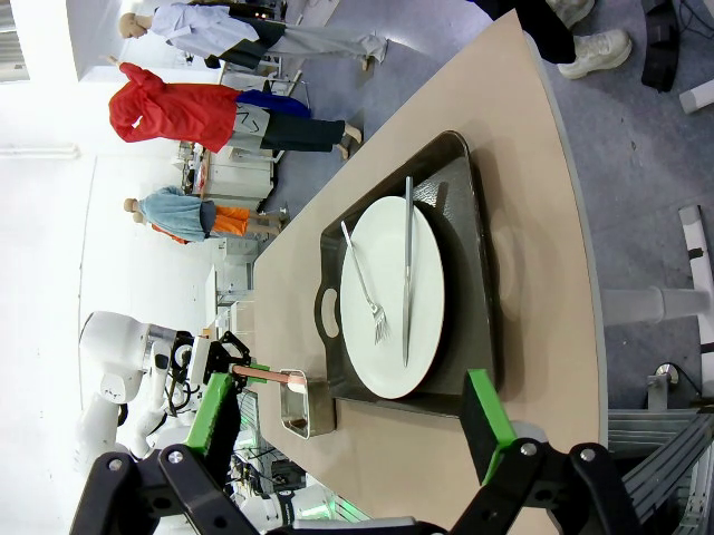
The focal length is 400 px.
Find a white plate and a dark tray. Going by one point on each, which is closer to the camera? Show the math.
White plate: pixel (377, 234), depth ≈ 55.1 cm
Dark tray: pixel (447, 186), depth ≈ 44.1 cm
Depths: 44.1 < 55.1
Closer: dark tray
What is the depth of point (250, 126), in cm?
216.7
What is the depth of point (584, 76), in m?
1.083
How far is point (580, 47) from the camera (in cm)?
100.5
